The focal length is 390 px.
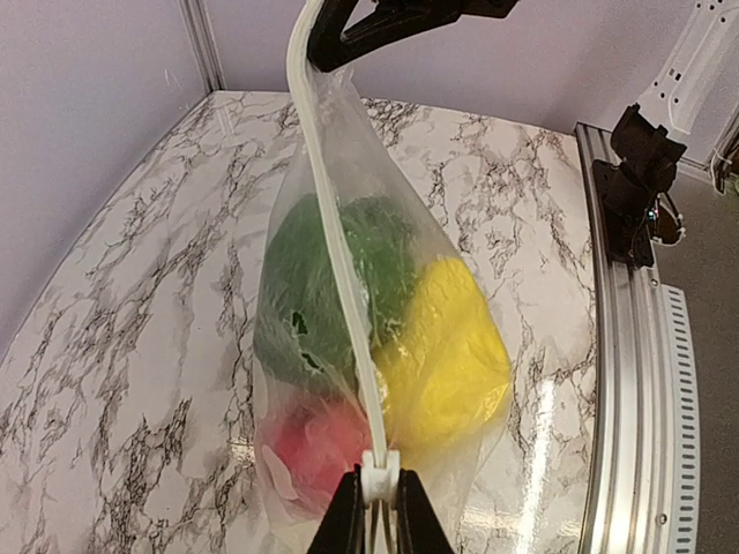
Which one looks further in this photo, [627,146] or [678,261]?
[678,261]

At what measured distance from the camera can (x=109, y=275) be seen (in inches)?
16.88

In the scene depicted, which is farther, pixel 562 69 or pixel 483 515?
pixel 562 69

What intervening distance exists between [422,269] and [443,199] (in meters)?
0.332

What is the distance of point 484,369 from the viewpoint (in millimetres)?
161

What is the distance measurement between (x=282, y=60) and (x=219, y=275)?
47.2 centimetres

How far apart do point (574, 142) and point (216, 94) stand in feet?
2.231

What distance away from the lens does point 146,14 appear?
47.8cm

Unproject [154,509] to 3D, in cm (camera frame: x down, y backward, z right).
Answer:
(20.6, -27.7, -20.4)

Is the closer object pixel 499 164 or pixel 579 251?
pixel 579 251

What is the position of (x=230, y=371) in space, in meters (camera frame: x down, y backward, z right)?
(0.084, -0.357, -0.143)

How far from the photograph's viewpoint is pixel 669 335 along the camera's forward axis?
0.358 meters

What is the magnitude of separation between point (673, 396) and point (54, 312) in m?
0.754

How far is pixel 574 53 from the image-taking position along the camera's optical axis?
49.4 cm

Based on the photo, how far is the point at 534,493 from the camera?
0.283 m

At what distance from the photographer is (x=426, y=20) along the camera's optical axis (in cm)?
15.5

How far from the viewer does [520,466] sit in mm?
298
